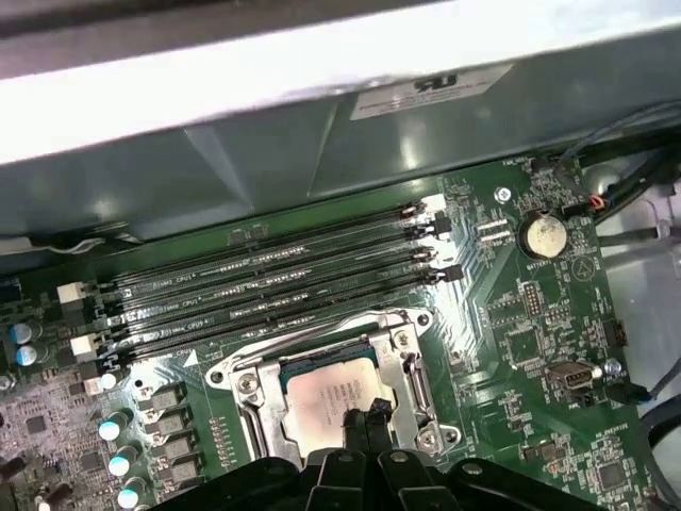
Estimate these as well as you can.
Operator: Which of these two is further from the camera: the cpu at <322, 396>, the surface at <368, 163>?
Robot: the cpu at <322, 396>
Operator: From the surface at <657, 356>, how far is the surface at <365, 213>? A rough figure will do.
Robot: approx. 0.18m
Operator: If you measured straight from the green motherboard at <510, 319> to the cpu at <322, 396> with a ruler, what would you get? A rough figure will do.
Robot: approx. 0.10m
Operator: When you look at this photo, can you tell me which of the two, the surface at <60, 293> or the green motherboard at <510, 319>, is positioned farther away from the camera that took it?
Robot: the green motherboard at <510, 319>
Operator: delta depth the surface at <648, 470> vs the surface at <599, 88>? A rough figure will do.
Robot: approx. 0.09m
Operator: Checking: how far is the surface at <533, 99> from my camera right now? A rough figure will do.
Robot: approx. 0.11m
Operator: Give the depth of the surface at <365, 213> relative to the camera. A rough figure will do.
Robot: approx. 0.19m
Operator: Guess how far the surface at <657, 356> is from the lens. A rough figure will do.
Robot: approx. 0.23m
